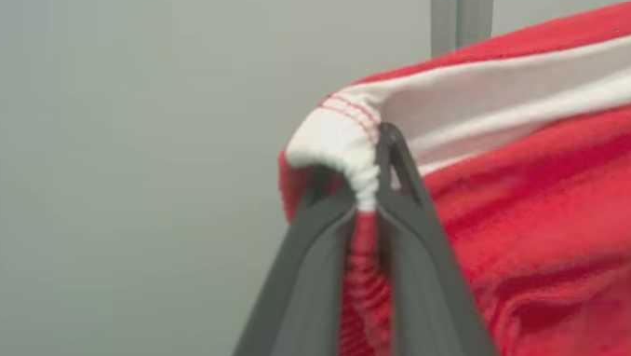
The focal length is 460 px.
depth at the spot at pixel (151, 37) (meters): 0.383
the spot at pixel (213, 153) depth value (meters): 0.449
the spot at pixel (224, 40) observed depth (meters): 0.395
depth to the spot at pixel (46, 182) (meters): 0.434
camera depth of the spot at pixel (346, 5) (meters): 0.397
